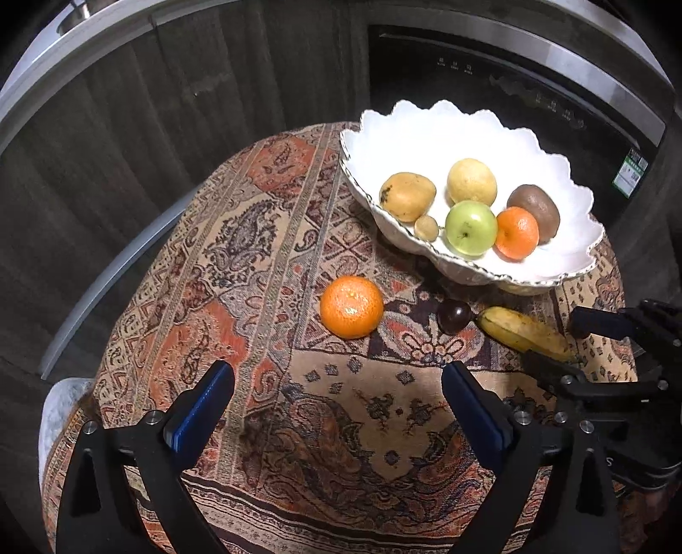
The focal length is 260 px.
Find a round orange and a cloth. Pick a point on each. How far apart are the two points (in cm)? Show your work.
Round orange: pixel (351, 304), depth ~ 17.5 cm
Cloth: pixel (337, 447), depth ~ 15.5 cm
Gap in the image plane ~ 9.8 cm
Depth gap = 17.5 - 15.5 = 2.0 cm
Straight-line distance = sqrt(gap in the image plane**2 + depth gap**2) = sqrt(9.8**2 + 2.0**2) = 10.0 cm
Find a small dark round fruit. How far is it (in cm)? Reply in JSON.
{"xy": [453, 316], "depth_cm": 17.8}
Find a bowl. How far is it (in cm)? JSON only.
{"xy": [420, 141], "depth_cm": 27.9}
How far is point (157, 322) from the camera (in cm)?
21.3
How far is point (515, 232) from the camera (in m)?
0.184
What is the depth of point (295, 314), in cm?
20.9
